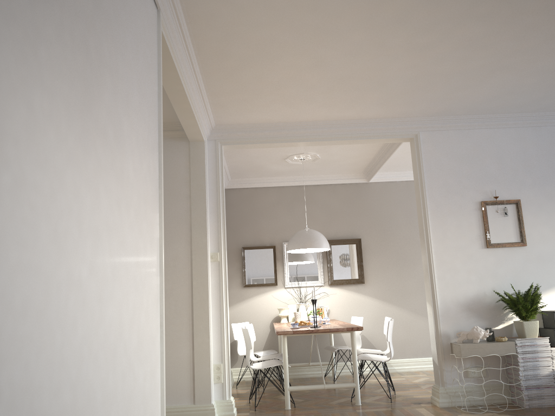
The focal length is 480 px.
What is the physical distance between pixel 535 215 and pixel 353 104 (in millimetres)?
2168

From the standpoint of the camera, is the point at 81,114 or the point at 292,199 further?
the point at 292,199

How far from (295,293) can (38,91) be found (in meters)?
5.76

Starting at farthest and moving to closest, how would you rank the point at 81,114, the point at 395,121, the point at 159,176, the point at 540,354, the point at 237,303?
the point at 237,303
the point at 395,121
the point at 540,354
the point at 159,176
the point at 81,114

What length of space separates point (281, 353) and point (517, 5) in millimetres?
4233

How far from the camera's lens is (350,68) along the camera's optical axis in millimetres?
3727

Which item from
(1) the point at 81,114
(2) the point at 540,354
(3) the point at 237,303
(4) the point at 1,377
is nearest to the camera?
(4) the point at 1,377

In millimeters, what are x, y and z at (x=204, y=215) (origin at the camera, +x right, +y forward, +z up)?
(-697, 4564, -2)

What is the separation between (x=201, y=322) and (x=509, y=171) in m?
3.39

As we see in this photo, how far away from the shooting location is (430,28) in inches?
127

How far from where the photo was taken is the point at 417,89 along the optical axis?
4167mm

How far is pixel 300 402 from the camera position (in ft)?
16.2

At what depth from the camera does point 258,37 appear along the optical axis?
322cm

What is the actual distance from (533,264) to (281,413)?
111 inches

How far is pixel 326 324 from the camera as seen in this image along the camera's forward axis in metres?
5.34

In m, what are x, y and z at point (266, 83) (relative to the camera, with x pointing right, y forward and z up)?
(-0.09, 3.91, 1.07)

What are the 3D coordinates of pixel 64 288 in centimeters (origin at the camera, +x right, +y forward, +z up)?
(-56, 127, -19)

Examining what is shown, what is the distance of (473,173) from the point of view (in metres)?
4.85

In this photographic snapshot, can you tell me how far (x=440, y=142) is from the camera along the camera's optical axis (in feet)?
16.1

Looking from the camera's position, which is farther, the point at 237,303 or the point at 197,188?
the point at 237,303

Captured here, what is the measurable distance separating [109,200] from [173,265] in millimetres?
2880

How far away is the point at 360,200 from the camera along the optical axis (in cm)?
695

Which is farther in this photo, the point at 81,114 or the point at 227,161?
the point at 227,161
